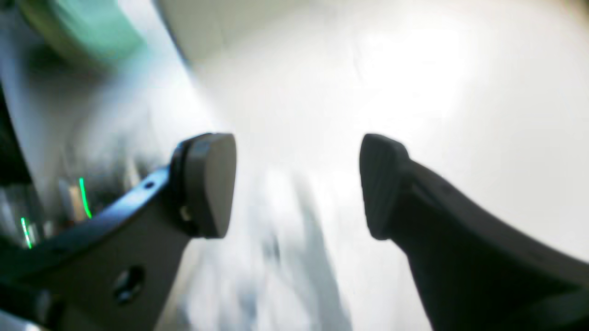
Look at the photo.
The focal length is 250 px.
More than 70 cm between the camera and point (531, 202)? no
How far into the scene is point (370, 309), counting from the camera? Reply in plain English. It's 30.0 cm away.
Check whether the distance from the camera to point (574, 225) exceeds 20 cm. yes
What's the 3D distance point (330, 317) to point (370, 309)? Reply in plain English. About 4.8 cm, straight-line.
